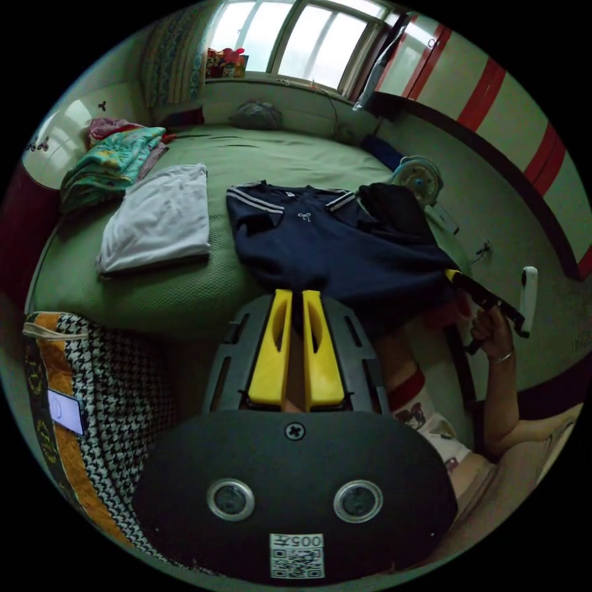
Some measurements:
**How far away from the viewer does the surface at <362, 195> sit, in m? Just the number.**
0.690

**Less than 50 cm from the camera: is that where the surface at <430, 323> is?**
no

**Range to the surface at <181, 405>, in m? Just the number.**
0.619

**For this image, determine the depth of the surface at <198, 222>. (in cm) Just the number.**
41.0

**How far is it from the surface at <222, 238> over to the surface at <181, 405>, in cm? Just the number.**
77.0

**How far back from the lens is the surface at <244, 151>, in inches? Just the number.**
29.5

